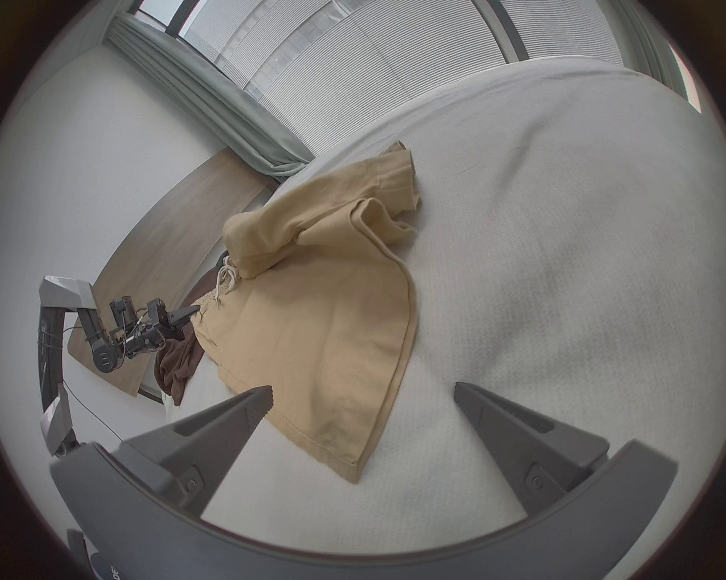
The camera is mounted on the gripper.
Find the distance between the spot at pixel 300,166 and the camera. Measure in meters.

1.096

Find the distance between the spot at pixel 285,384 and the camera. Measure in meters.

0.134

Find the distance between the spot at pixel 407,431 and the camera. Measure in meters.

0.073

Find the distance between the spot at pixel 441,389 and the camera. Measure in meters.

0.076

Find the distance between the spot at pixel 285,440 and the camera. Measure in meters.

0.104

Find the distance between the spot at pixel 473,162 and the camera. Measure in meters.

0.140

